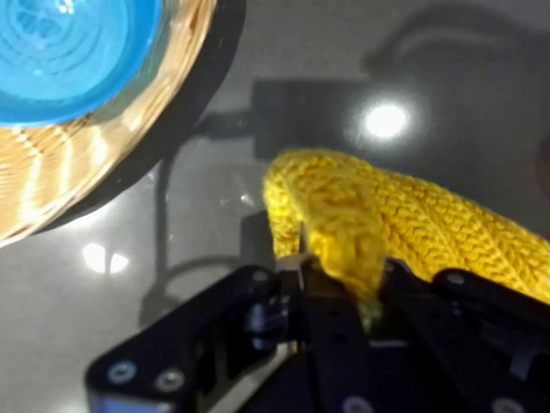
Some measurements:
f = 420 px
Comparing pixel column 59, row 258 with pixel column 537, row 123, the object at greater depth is pixel column 537, row 123.
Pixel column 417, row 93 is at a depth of 25.5 centimeters.
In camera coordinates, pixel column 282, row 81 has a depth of 23.9 centimeters.
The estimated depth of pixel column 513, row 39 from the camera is 26.2 centimeters.
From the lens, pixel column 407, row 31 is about 25.0 centimeters away.
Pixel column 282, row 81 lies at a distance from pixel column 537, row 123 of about 16.4 centimeters.
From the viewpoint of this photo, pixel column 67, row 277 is 23.0 centimeters away.
